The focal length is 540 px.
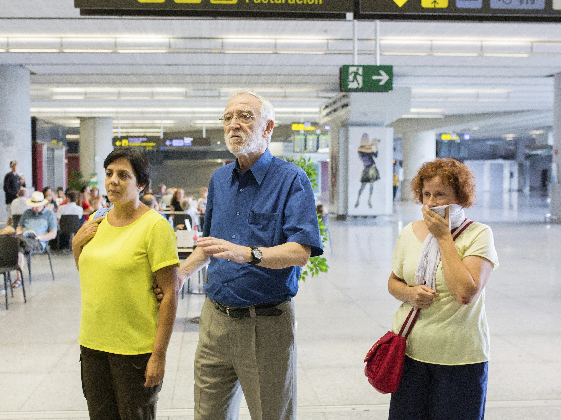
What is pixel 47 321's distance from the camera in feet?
17.0

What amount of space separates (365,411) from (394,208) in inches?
859

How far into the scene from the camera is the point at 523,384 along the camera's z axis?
3.68 m

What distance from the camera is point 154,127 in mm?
30726

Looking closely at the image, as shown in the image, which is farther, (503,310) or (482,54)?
(482,54)

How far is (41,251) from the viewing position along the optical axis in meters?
7.66

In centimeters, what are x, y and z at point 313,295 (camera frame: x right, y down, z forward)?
(40, 104, 654)

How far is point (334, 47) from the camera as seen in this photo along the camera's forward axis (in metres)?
11.7

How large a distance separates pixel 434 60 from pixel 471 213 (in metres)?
8.28

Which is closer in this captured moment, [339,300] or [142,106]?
[339,300]

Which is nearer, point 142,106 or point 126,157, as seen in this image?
point 126,157

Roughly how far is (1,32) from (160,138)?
19.9 metres

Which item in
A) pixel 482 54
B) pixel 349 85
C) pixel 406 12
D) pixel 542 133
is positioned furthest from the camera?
pixel 542 133

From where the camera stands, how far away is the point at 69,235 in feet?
34.9

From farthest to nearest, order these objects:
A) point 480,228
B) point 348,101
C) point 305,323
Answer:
point 348,101
point 305,323
point 480,228

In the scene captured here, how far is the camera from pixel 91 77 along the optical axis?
1510 centimetres

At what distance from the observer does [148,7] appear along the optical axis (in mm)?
3553

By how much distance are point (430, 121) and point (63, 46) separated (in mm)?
20879

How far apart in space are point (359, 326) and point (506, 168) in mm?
43871

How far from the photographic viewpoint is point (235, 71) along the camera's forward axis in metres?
14.5

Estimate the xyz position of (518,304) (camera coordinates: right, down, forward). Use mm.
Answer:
(2589, 1035, 5981)

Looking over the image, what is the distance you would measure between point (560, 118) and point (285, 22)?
31.5 ft

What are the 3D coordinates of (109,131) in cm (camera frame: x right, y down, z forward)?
(-803, -371, 2471)
